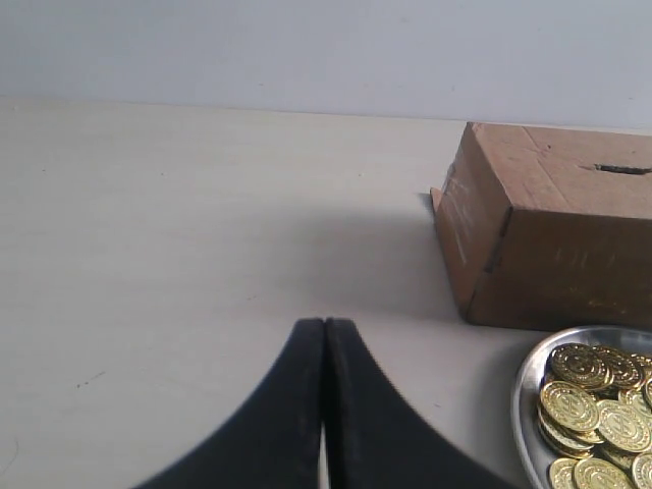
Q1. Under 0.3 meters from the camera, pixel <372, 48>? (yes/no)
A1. No

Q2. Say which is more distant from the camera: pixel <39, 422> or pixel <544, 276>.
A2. Pixel <544, 276>

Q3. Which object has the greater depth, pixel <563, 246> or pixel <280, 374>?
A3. Pixel <563, 246>

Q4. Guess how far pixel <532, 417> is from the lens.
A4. ~0.305 meters

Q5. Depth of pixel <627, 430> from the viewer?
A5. ~0.300 meters

